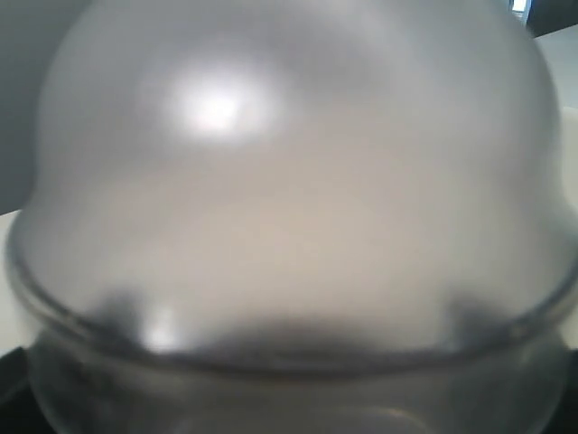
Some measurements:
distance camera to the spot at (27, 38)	63.5 cm.
